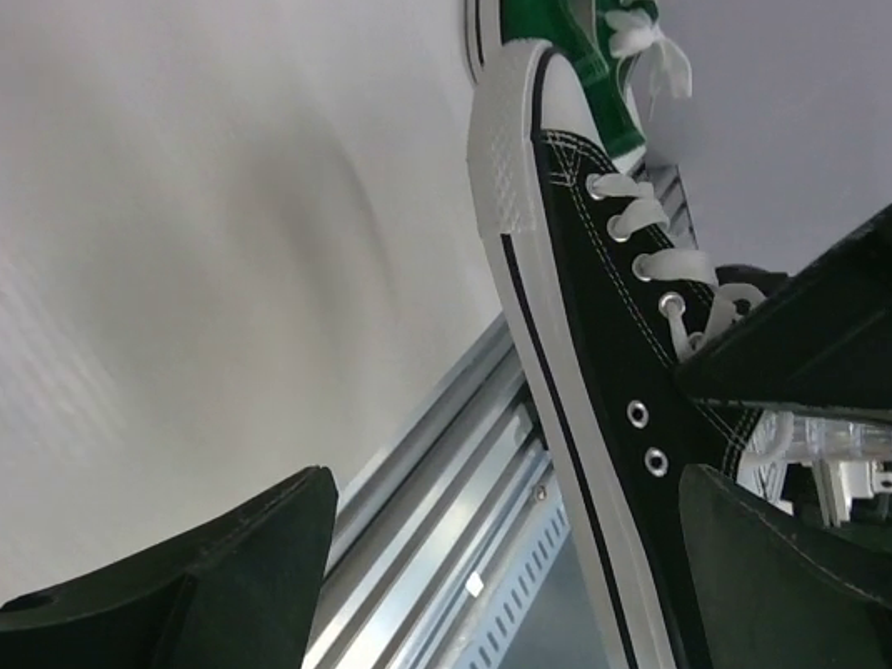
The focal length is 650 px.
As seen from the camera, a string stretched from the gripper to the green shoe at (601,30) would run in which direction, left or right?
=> right
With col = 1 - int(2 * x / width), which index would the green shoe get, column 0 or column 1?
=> column 0
